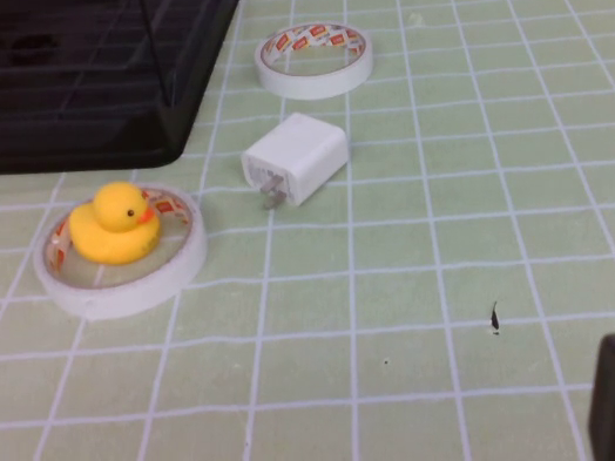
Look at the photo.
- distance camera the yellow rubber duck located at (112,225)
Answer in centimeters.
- Roughly 36.8 cm.
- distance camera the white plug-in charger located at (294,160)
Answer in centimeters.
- Roughly 40.3 cm.
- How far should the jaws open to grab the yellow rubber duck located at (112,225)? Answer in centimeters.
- Probably around 4.3 cm.
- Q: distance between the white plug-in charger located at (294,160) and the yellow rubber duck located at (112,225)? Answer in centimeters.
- Best guess: 10.3 cm.
